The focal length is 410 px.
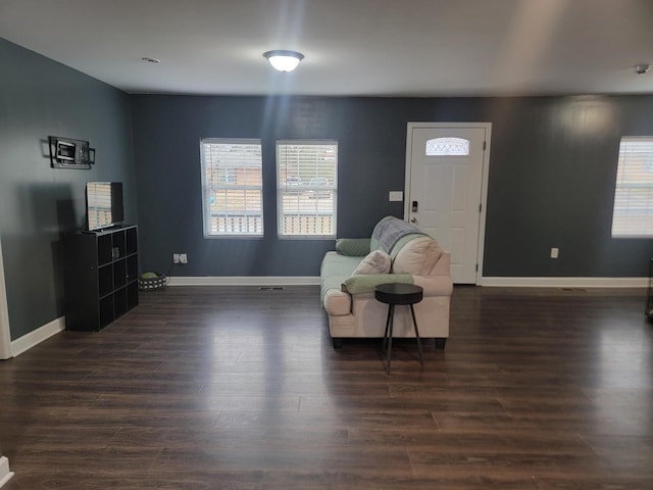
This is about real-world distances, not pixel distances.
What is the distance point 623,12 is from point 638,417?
96.8 inches

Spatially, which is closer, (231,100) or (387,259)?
(387,259)

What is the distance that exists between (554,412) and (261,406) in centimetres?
178

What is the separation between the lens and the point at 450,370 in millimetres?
3074

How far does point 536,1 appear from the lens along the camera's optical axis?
2.39 m

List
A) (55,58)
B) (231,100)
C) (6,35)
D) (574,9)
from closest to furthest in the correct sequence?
(574,9) < (6,35) < (55,58) < (231,100)

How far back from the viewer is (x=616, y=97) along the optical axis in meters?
5.11

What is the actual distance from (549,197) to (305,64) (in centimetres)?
361

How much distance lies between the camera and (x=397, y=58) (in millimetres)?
3539

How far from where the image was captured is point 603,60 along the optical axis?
3.57 metres

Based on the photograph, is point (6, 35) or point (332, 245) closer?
point (6, 35)

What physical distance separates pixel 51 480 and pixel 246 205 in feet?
12.8

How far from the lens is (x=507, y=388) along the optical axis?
2799mm

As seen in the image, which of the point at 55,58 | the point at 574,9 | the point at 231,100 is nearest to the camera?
the point at 574,9

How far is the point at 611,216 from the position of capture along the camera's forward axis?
17.5 feet

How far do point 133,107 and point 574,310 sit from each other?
18.8ft

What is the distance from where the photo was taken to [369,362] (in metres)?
3.18

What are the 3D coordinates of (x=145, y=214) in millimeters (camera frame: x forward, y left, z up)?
(5391, 2368, 394)

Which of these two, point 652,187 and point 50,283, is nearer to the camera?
point 50,283

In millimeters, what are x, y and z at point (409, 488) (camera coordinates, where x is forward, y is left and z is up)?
(1865, -376, -1101)

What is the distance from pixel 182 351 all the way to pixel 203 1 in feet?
8.32

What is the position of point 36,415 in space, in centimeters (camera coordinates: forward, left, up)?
(242, 170, -100)

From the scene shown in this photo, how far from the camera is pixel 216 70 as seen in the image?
13.1 feet
